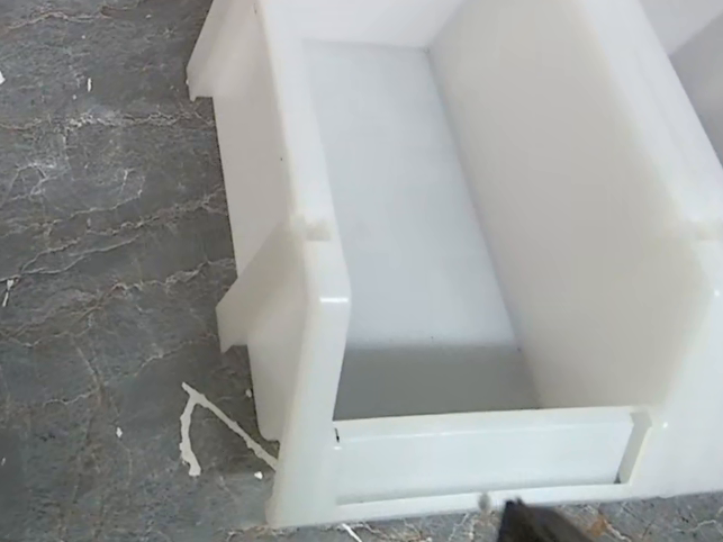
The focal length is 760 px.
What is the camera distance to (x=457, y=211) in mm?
308

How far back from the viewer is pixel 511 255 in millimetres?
298

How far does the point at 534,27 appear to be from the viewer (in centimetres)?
27.9

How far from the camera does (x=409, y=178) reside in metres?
0.305

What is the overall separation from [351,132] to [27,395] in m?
0.154

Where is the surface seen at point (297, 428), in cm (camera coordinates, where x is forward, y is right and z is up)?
(19.8, -1.8, -3.6)

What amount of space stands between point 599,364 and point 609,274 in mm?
27

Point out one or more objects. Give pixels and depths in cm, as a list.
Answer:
- containers (480, 435): 22.8 cm

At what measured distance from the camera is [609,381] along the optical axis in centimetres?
26.4

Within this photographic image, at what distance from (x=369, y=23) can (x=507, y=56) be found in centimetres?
5.2

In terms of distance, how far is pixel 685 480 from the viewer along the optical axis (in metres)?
0.264

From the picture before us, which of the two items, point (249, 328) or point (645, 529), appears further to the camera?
point (645, 529)

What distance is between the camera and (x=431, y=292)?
0.954 feet

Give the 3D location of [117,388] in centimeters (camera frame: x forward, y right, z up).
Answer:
(22.9, -7.5, -3.4)

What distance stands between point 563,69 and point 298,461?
150mm

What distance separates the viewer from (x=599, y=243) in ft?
0.865

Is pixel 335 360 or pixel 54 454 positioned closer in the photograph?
pixel 335 360

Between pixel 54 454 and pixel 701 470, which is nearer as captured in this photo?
pixel 54 454
